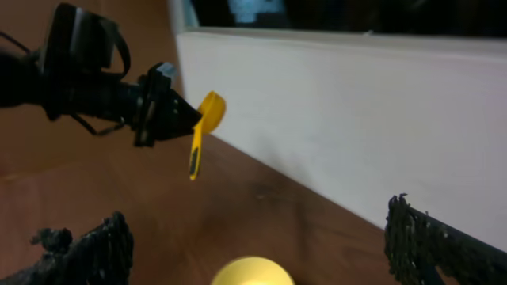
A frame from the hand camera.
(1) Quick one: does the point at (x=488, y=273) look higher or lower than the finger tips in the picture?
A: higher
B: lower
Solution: B
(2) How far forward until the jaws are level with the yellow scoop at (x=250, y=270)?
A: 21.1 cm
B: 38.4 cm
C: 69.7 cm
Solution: A
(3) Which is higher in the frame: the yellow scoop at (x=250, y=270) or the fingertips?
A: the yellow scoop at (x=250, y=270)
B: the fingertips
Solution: B
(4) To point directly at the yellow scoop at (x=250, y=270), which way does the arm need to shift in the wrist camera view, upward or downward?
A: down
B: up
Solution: A
